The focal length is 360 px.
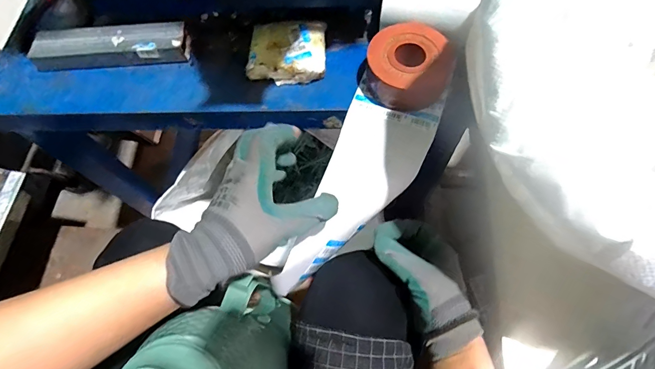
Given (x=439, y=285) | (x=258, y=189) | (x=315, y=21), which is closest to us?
(x=258, y=189)

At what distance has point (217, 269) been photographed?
0.298 meters

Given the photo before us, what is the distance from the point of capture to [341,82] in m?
0.474

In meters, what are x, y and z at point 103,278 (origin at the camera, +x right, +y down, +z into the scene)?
(-0.169, 0.071, 0.280)

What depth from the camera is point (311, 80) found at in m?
0.476

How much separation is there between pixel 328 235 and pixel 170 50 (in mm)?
323

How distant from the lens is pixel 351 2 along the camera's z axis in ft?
1.459

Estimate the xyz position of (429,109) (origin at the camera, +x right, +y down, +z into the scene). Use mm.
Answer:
(127, -94, 452)

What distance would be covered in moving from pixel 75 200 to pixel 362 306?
3.765ft

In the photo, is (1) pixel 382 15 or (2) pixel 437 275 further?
(1) pixel 382 15

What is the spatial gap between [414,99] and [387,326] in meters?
0.271

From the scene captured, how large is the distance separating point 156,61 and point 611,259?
530 millimetres

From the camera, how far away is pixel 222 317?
0.341m

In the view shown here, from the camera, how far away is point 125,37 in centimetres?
48.8

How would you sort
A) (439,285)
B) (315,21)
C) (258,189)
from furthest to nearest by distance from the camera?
(315,21), (439,285), (258,189)

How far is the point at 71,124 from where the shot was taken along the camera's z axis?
19.86 inches

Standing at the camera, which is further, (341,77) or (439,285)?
(341,77)

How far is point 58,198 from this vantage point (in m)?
1.172

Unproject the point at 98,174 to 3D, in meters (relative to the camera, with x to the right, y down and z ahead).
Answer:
(-0.761, -0.034, 1.227)

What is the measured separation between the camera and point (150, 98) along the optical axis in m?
0.479

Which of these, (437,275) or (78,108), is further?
(78,108)

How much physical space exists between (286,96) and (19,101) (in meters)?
0.355

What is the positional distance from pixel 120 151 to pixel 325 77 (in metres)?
1.010
